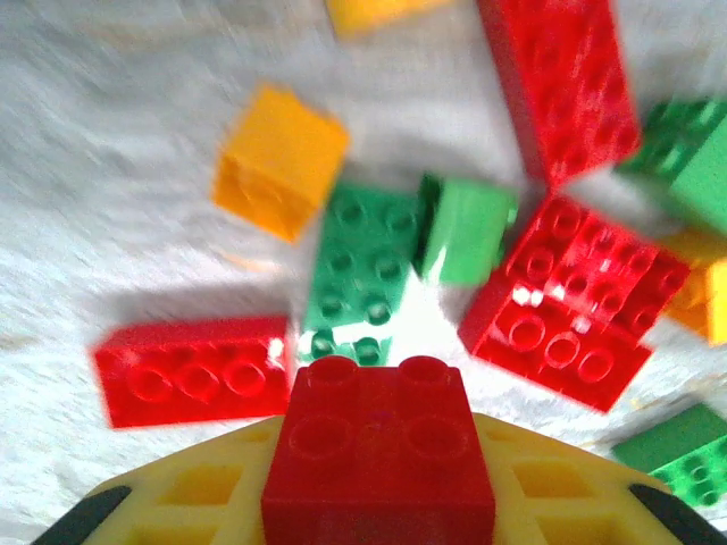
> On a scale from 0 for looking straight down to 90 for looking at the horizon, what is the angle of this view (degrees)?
19°.
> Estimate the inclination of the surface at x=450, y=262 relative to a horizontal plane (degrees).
11°.
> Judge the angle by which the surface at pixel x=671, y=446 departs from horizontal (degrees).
88°.
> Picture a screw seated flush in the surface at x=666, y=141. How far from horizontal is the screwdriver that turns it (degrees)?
0°.
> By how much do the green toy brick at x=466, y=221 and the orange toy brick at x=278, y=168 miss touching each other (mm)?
28 mm.
